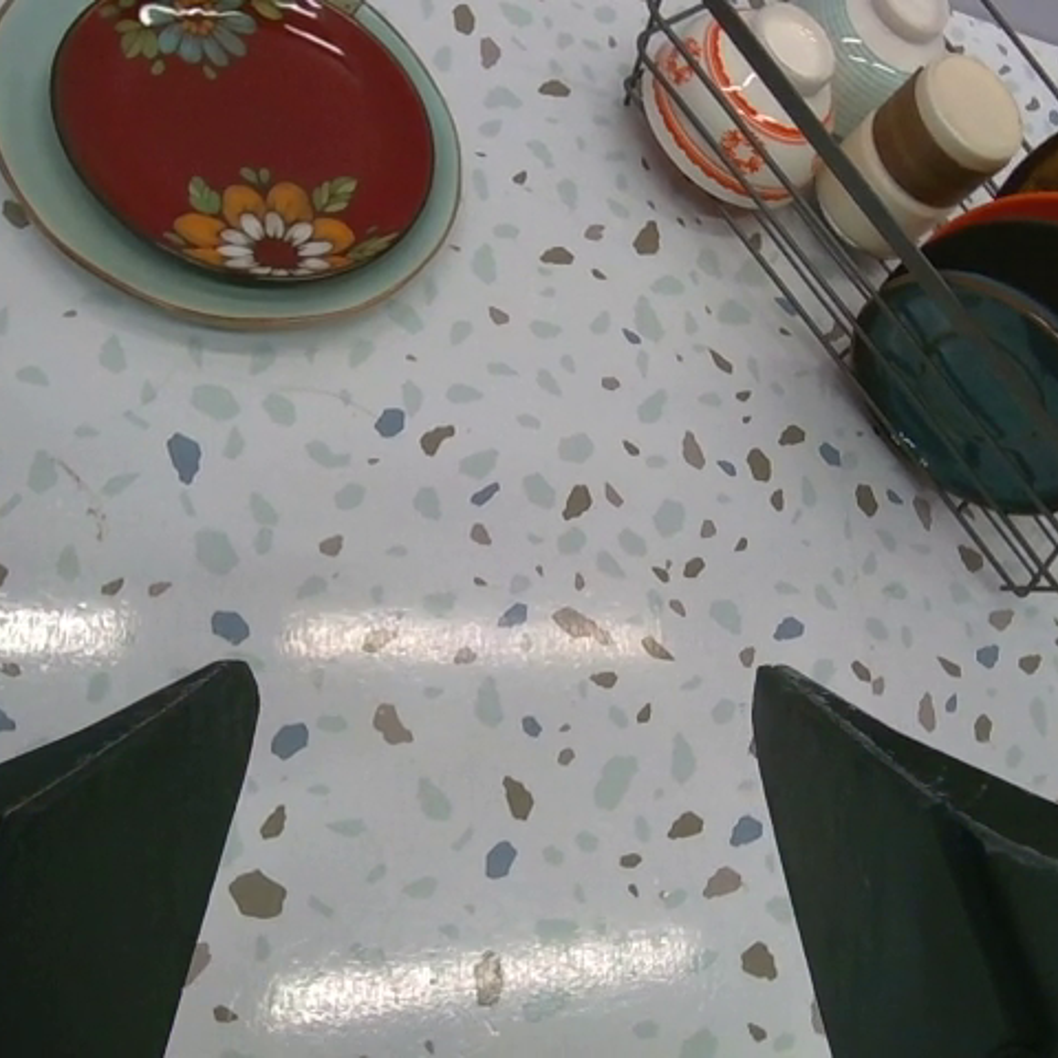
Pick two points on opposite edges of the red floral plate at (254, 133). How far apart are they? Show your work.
Physical size ≈ 15.6 cm
Edge pixels: (62, 141), (433, 141)
Size in pixels = 433 − 62 = 371 px
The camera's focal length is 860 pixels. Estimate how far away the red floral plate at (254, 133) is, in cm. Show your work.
Distance from the camera = focal length × physical size ÷ size in pixels = 860 × 15.6 ÷ 371 = 36.2 cm
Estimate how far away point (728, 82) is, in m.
0.43
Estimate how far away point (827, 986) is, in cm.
11.0
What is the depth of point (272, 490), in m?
0.36
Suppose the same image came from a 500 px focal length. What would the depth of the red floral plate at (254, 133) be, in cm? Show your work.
Distance from the camera = focal length × physical size ÷ size in pixels = 500 × 15.6 ÷ 371 = 21.0 cm
